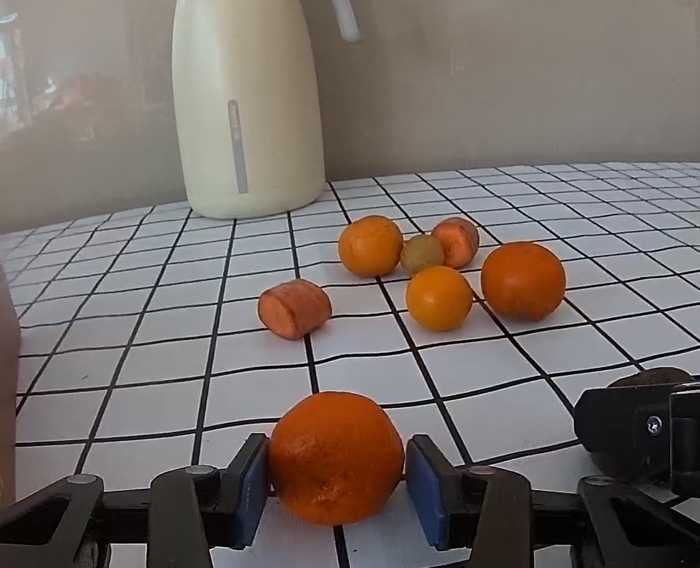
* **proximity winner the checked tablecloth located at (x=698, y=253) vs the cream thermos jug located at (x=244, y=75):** The checked tablecloth
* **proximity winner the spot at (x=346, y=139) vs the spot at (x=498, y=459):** The spot at (x=498, y=459)
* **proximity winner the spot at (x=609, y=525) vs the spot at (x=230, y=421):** The spot at (x=609, y=525)
